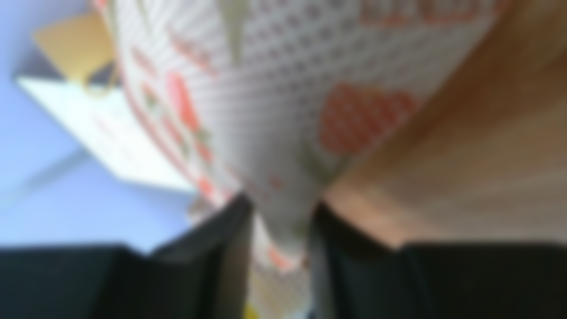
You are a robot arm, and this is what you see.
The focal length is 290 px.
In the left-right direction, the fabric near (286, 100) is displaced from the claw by 0.2 centimetres right.
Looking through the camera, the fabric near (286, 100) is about 6.2 centimetres away.
